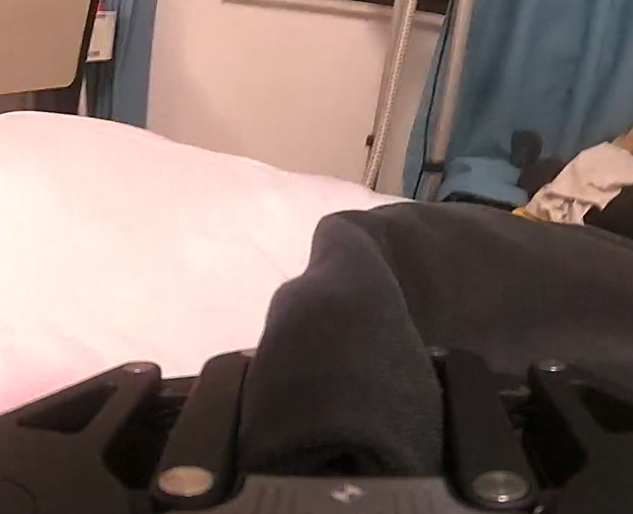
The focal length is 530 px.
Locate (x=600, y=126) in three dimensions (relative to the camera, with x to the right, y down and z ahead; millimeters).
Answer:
(727, -323, 1200)

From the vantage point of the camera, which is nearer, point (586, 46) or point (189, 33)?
point (586, 46)

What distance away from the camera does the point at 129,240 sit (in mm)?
314

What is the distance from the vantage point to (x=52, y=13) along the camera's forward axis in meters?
0.920

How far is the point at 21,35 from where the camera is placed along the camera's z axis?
0.878 m

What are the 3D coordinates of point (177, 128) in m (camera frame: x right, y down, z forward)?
(-0.460, -0.412, 1.673)

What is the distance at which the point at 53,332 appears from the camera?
226mm

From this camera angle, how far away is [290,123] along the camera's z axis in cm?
153.6

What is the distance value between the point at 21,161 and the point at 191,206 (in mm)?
167

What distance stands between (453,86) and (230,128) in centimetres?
80.7

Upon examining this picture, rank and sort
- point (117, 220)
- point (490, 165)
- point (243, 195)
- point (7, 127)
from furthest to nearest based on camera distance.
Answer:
point (490, 165) → point (7, 127) → point (243, 195) → point (117, 220)

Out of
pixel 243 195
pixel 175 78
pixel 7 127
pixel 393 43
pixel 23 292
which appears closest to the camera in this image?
pixel 23 292

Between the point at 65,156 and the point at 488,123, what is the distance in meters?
1.121

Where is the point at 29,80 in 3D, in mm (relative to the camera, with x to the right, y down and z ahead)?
(-606, -352, 955)

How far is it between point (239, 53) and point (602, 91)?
3.451 ft

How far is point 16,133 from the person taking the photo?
0.449 m

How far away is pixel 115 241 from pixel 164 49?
150.0 centimetres

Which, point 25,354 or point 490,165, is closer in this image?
point 25,354

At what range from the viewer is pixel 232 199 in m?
0.380

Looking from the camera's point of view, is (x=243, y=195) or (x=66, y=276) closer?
(x=66, y=276)

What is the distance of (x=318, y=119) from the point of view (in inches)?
59.20

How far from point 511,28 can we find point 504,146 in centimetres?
31.0

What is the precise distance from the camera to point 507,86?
123.5cm
